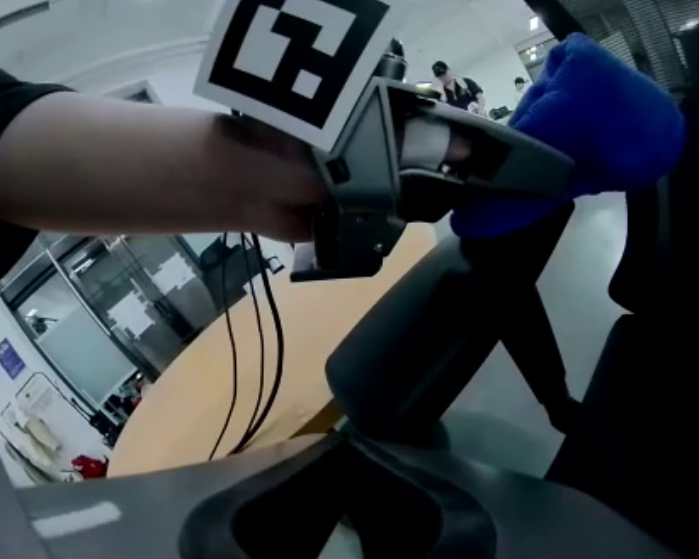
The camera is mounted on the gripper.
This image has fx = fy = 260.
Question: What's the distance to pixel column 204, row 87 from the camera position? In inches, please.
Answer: 4.2 inches

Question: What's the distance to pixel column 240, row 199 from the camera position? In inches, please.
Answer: 5.6 inches

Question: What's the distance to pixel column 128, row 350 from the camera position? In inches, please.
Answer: 110.4 inches

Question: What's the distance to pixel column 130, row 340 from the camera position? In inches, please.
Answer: 112.2 inches

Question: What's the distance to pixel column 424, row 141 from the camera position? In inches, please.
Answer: 4.9 inches

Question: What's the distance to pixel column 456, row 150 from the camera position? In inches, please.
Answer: 5.0 inches

